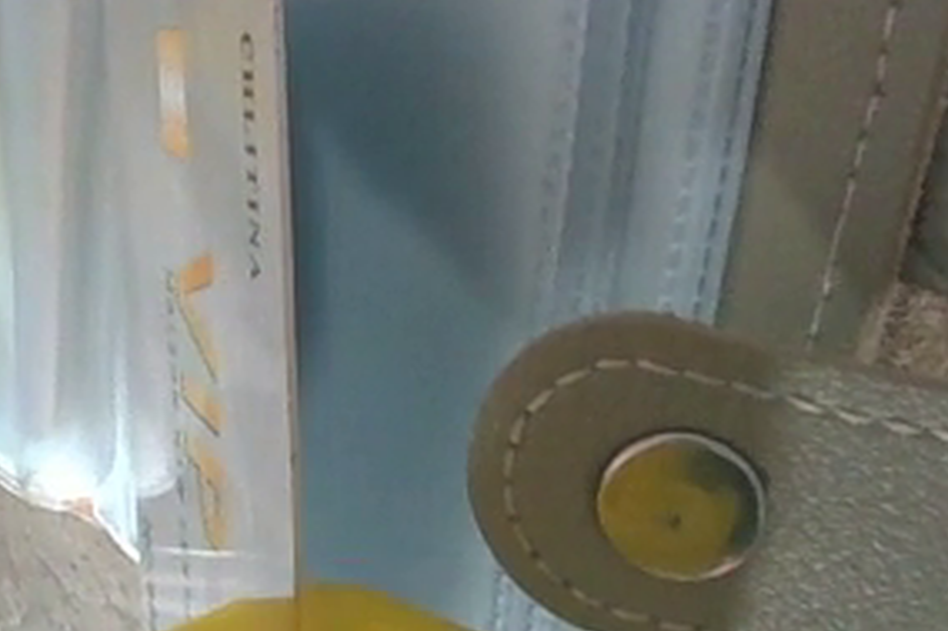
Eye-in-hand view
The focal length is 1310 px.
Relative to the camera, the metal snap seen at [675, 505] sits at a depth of 0.081 m.
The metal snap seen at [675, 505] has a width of 0.010 m.
